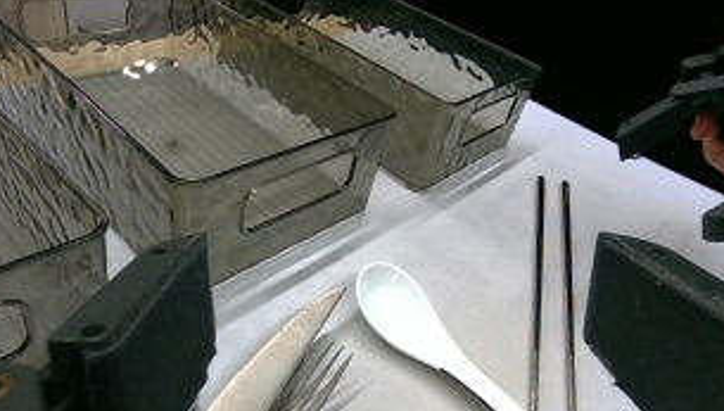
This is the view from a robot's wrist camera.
Input: Of the steel fork at <297, 397> and the point at <369, 215>, which one is farther from the camera?
Output: the point at <369, 215>
Input: Depth of the point at <566, 348> from the viewer? (Unit: inches) No need to be exact.
Output: around 12 inches
Input: How far off is the point at <506, 395> from whoever took this picture? (Unit: inches) No need to be exact.
Output: around 10 inches
Input: How much depth separates the point at <644, 281> from the point at <537, 367>? (Unit: inches) No need to be exact.
Output: around 8 inches
Input: Estimate how far the steel fork at <297, 397> lies from the point at <566, 348> in the physical scene. (Unit: inches) No need to be exact.
Output: around 6 inches
Input: For this image, determine the depth of the point at <333, 317>. (Unit: inches) No need to be exact.
Output: around 11 inches
Input: How far from the camera would you say the point at <264, 122> is? (Unit: inches) No need to be exact.
Output: around 16 inches
